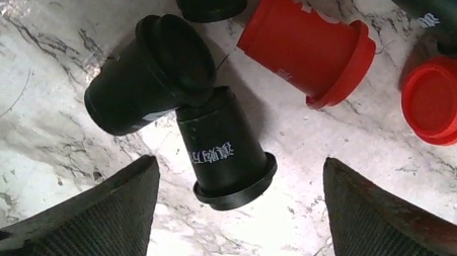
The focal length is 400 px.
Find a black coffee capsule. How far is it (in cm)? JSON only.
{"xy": [164, 72], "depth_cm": 12.7}
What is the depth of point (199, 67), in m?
0.139
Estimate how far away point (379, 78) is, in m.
0.175
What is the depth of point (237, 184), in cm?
15.2
